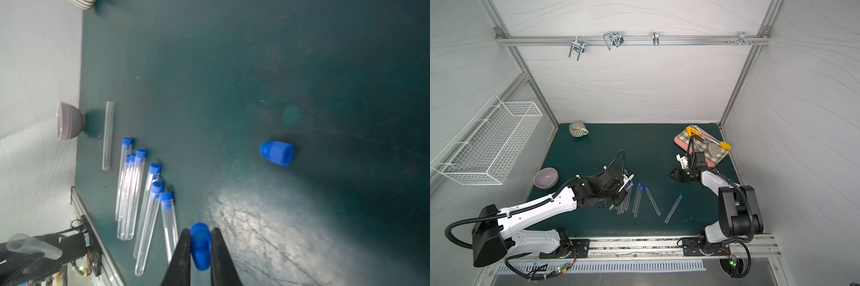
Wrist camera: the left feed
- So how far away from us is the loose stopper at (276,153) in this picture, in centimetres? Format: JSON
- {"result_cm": 12.0}
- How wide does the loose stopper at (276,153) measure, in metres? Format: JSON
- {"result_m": 0.015}
